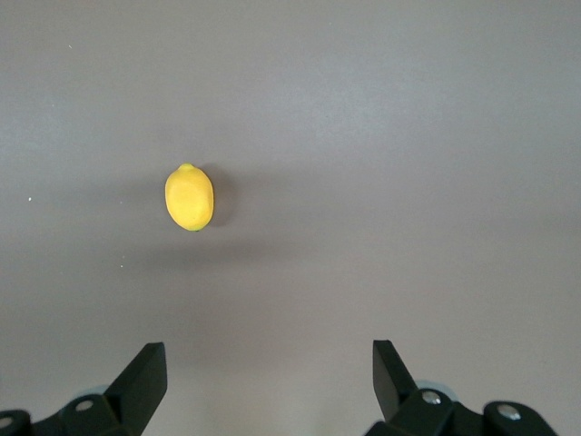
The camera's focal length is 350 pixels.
Operator: depth of the spot at x=212, y=192
Robot: ~19.0 in
Operator: Which one's nearer, the spot at x=359, y=420 or the spot at x=95, y=419?
Robot: The spot at x=95, y=419
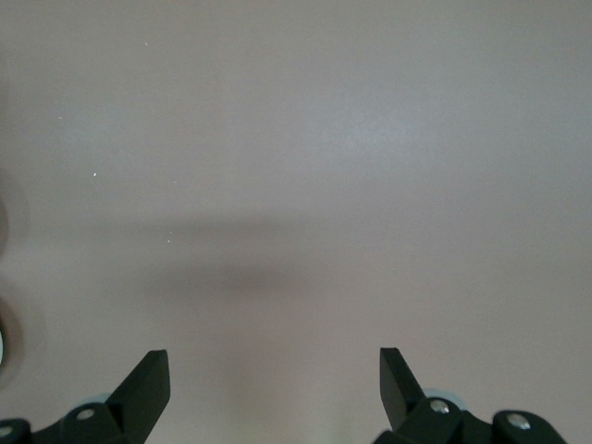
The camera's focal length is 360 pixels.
Operator: depth of the spot at x=473, y=171
Robot: ~21.8 in
Operator: Which one's nearer, the spot at x=274, y=323 or the spot at x=140, y=377?
Robot: The spot at x=140, y=377
